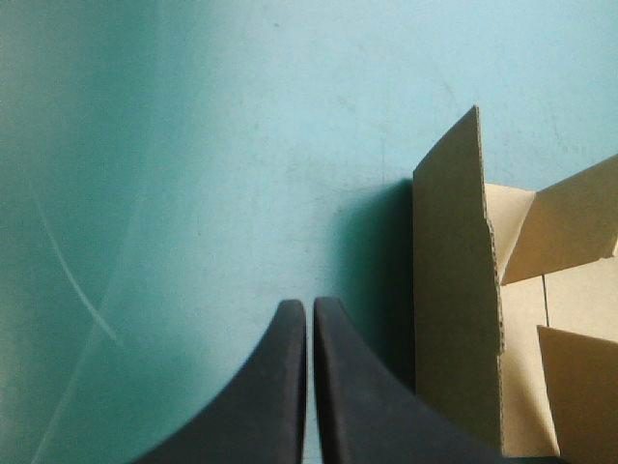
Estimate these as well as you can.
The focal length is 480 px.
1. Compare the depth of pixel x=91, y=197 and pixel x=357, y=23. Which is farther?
Pixel x=357, y=23
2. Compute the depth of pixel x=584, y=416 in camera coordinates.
27.6 centimeters
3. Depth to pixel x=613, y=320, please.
35.3 centimeters
